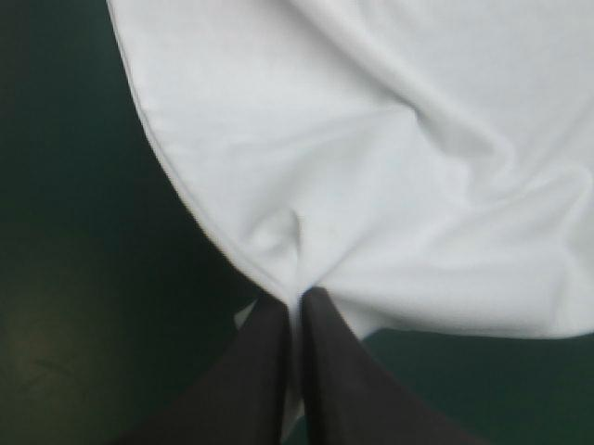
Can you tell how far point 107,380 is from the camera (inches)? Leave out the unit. 8.8
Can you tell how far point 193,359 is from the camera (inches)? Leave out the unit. 8.9
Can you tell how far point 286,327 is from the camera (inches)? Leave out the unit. 4.0
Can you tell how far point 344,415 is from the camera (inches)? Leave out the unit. 2.5
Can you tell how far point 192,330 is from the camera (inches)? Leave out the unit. 8.9
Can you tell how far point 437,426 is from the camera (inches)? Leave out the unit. 2.4
